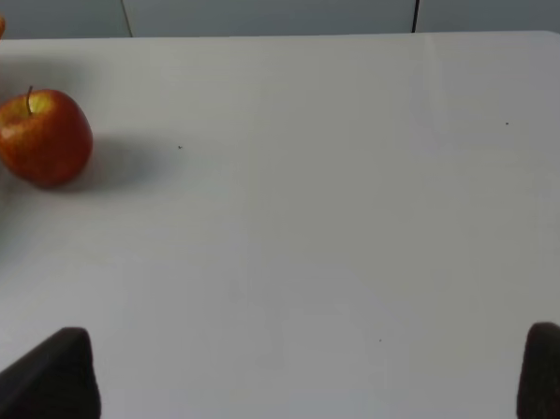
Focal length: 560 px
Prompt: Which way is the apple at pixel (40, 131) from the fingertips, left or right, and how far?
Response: 20.5 centimeters to the left, more or less.

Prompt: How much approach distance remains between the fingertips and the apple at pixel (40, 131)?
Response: About 35.3 centimeters, forward only.

